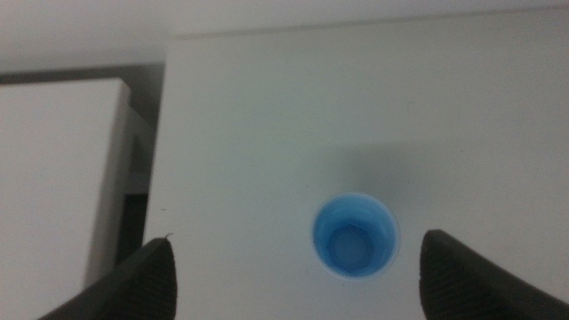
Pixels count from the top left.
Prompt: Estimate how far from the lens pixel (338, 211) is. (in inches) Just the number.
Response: 14.2

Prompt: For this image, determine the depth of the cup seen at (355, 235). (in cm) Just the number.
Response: 39.5

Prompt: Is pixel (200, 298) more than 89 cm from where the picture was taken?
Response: No

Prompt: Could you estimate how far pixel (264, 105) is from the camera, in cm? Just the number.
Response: 46.4

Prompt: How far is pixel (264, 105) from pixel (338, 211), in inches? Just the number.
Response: 6.6

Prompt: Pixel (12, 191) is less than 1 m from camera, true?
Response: Yes

